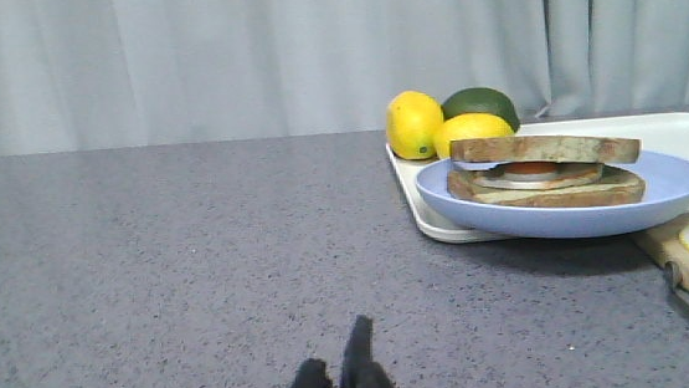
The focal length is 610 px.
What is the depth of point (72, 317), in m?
0.43
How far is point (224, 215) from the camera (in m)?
0.58
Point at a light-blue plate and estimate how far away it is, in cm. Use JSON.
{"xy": [644, 207], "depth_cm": 39.9}
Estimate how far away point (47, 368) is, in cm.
38.1
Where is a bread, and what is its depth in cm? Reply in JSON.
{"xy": [545, 149], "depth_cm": 45.7}
